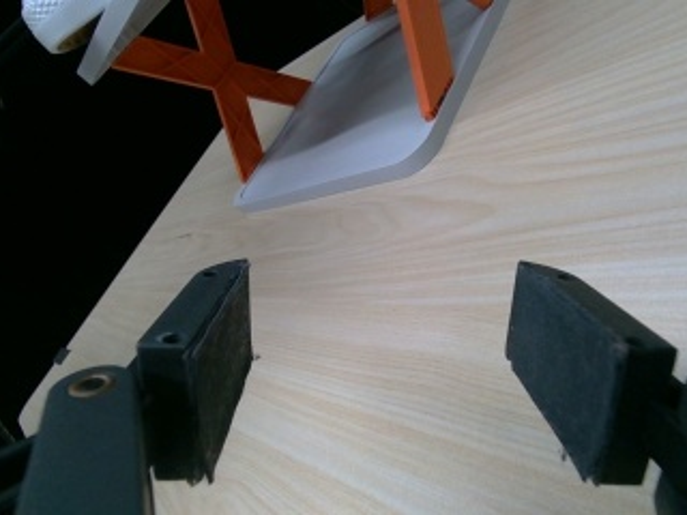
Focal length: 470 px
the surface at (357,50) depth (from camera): 0.469 m
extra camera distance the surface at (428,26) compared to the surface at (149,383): 0.205 m
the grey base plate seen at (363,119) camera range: 0.351 m
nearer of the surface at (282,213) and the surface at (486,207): The surface at (486,207)
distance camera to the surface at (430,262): 0.222 m
